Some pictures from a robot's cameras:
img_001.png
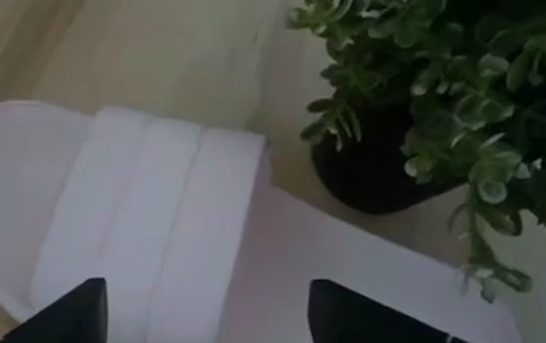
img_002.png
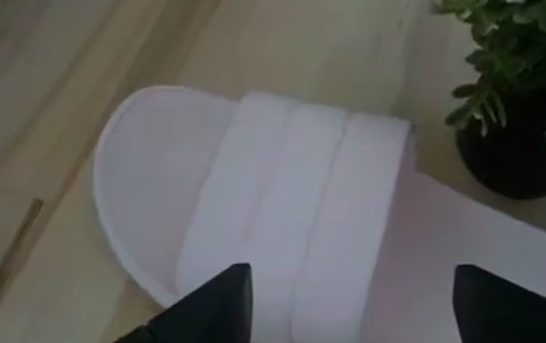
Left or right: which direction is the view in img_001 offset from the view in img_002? right
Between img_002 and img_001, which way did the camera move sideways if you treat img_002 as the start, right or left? right
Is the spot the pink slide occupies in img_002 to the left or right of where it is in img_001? right
